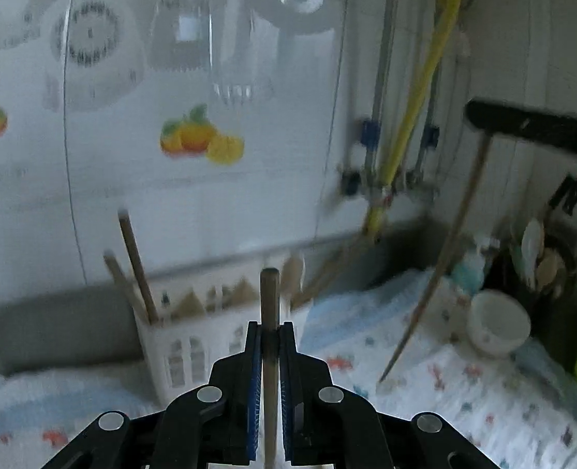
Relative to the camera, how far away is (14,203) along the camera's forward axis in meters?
0.226

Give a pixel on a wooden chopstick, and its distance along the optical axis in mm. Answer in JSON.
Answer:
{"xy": [269, 361], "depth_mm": 114}

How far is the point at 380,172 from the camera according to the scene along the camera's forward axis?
51.4 centimetres

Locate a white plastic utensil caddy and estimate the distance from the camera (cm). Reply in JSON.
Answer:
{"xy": [186, 356], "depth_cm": 27.3}

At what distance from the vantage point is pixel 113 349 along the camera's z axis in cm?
33.5

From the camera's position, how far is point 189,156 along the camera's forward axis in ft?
1.069

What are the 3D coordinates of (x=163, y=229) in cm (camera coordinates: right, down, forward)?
(-14.1, -0.7, 34.3)

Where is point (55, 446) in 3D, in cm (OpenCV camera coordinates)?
(-24.6, 22.3, 21.2)

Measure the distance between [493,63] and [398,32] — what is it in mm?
217

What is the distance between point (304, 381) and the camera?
0.287 feet

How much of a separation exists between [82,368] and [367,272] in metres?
0.487

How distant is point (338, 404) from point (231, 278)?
0.916 ft

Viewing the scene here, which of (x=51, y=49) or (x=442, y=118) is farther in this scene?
(x=442, y=118)

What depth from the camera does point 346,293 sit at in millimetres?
559

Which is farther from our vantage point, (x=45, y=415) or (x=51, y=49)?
(x=45, y=415)

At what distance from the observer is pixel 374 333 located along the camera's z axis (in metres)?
0.473

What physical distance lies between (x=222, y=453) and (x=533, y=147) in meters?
0.815

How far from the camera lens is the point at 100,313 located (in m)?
0.314

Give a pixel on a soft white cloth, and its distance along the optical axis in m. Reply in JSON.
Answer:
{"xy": [466, 397], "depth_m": 0.356}

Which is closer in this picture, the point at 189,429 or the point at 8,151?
the point at 189,429
